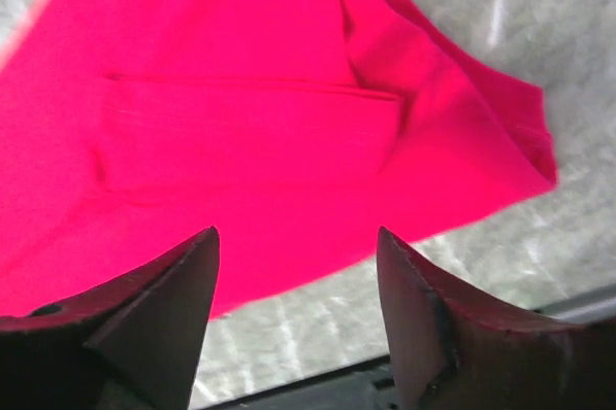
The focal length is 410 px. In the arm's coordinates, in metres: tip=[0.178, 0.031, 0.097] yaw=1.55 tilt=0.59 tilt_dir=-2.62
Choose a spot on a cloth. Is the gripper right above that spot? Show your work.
Cloth: pixel (264, 93)
Going straight down, the gripper lands at: (353, 169)
Offset right in the image: about -0.052 m
Offset up in the image: about 0.039 m
Image right, in the arm's axes = (cos(yaw), sin(yaw)) = (cos(1.55), sin(1.55)) = (0.021, 1.000)
Image up, in the arm's axes = (-sin(yaw), cos(yaw)) = (-1.000, 0.021)
Move = offset right * image right + offset up * image up = -0.052 * (0.021, 1.000) + 0.039 * (-1.000, 0.021) = (-0.040, -0.051) m
New position = tip + move = (0.178, 0.031) + (-0.040, -0.051) = (0.138, -0.020) m
Length of the move = sqrt((-0.040)^2 + (-0.051)^2) = 0.065 m
Lined up (within 0.02 m)? 0.065 >= 0.02, so no
